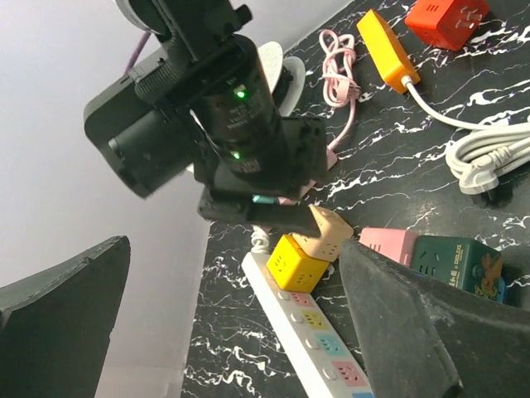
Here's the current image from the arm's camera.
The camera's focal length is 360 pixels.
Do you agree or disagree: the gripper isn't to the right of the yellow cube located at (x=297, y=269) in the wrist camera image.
Agree
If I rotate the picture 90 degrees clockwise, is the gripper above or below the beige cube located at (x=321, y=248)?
Above
